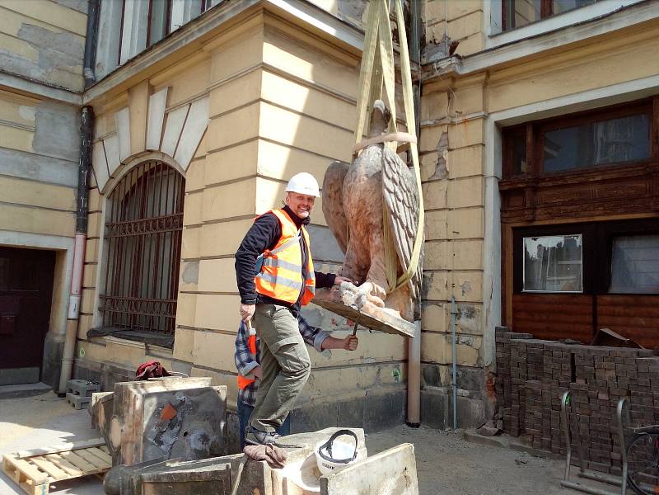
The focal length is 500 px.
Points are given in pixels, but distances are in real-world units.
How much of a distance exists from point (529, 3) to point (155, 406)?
21.4 feet

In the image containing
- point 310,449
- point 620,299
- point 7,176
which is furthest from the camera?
point 7,176

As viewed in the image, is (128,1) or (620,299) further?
(128,1)

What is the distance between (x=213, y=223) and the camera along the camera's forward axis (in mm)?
5461

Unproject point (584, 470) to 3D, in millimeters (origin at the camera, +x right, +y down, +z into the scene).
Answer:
(2321, 2029, 4551)

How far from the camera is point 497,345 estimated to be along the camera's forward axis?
591 centimetres

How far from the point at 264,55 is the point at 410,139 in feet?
7.82

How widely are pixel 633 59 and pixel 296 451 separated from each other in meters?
5.15

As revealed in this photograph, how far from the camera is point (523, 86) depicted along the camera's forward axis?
5.97 m

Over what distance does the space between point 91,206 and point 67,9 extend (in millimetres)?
3105

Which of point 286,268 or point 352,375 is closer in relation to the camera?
point 286,268

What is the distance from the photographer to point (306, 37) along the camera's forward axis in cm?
544

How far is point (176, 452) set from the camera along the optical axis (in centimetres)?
414

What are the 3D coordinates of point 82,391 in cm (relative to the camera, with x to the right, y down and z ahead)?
(-325, 189, 658)

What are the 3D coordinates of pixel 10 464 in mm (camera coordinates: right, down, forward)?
(-2662, 1803, 4168)

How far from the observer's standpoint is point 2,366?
753cm

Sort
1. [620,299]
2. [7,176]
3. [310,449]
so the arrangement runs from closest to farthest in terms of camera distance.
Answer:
[310,449], [620,299], [7,176]

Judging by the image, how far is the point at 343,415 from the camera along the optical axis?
5.47 meters

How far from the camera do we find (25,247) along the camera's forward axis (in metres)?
7.58

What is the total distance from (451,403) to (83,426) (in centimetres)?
428

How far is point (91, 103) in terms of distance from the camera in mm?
7816

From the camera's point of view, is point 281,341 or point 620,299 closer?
point 281,341

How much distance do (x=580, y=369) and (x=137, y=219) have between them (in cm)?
593
